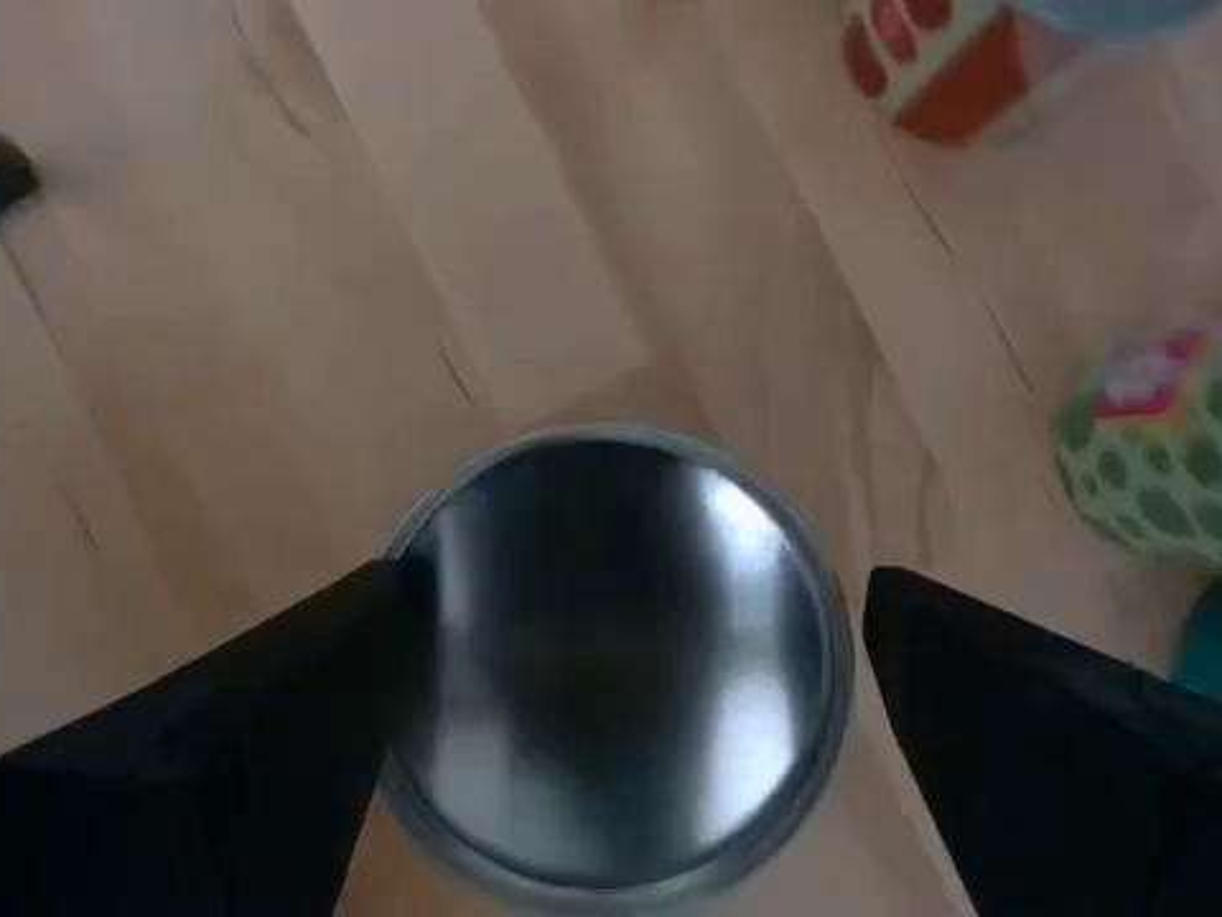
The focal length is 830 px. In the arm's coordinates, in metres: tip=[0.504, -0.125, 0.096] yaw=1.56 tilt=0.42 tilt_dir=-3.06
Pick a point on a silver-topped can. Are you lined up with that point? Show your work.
Silver-topped can: pixel (619, 663)
Where the gripper would land: (657, 609)
Error right in the image ≈ -0.005 m
Error up in the image ≈ -0.007 m
Image right, in the arm's axes = (cos(yaw), sin(yaw)) = (cos(1.56), sin(1.56)) = (0.011, 1.000)
Image up, in the arm's axes = (-sin(yaw), cos(yaw)) = (-1.000, 0.011)
Move = error right * image right + error up * image up = -0.005 * (0.011, 1.000) + (-0.007) * (-1.000, 0.011) = (0.007, -0.005) m
Goal = tip + move = (0.504, -0.125) + (0.007, -0.005) = (0.511, -0.130) m
Length of the move = sqrt(0.007^2 + (-0.005)^2) = 0.009 m
Lined up (within 0.02 m)? 0.009 < 0.02, so yes
